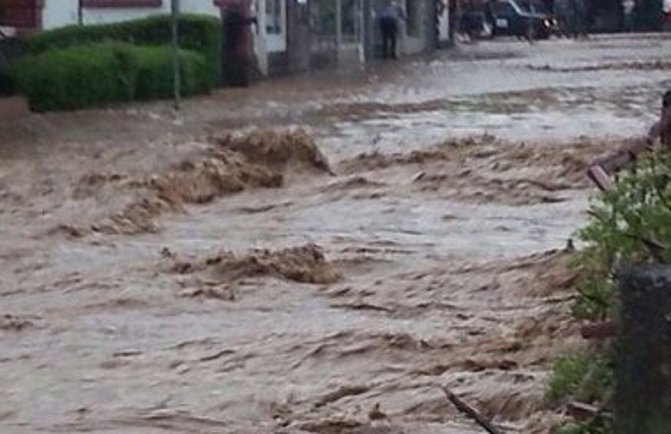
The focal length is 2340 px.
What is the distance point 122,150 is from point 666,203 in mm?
16980

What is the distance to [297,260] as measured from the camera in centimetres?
1496

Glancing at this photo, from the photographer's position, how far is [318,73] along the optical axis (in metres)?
49.6

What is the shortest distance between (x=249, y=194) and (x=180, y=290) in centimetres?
622

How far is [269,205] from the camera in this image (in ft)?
63.7

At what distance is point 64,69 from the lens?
33342 millimetres

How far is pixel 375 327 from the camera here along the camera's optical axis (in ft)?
40.5

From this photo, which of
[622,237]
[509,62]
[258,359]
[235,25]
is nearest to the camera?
[622,237]

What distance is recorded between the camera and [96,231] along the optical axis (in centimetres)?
1691

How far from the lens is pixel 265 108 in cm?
3500

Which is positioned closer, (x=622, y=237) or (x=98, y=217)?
(x=622, y=237)

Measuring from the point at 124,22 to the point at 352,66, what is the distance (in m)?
13.5

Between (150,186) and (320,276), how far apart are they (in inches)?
192

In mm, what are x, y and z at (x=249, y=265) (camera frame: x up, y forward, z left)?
(-307, 14762, 541)

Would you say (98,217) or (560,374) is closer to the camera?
(560,374)

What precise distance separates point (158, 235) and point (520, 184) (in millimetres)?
4398

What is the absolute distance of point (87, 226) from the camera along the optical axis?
17.1m

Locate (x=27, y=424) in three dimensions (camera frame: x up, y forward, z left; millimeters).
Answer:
(-886, 9977, 1316)

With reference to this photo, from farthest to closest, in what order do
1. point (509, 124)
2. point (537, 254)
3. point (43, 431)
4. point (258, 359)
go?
point (509, 124) > point (537, 254) > point (258, 359) > point (43, 431)

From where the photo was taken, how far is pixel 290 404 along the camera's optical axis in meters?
10.3

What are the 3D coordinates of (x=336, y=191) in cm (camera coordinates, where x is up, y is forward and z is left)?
(22, 2044, -1)

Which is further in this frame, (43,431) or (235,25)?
(235,25)

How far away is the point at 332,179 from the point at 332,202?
187cm
